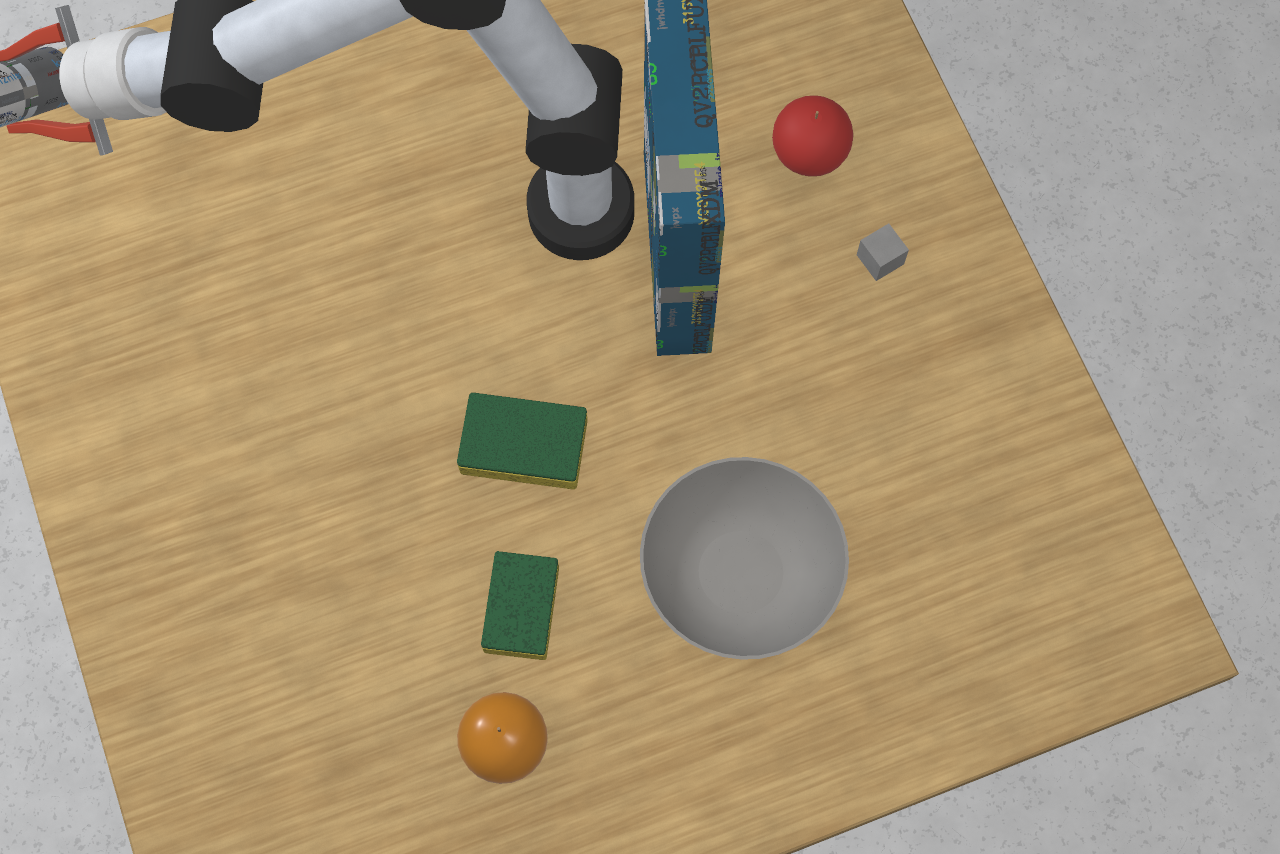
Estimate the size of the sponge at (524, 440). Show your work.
Real span ≈ 10.8 cm
Edge pixels: (462, 432), (582, 448)
Span in pixels = √((582 − 462)² + (448 − 432)²) = 121 px
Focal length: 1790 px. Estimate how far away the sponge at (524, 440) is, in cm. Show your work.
Depth = focal length × real span / span in pixels = 1790 × 10.8 / 121 = 159.8 cm
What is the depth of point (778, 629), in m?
1.54
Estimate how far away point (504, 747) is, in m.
1.46
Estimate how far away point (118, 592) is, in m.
1.57
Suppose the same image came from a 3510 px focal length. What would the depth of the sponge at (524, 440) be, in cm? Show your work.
Depth = focal length × real span / span in pixels = 3510 × 10.8 / 121 = 313.3 cm
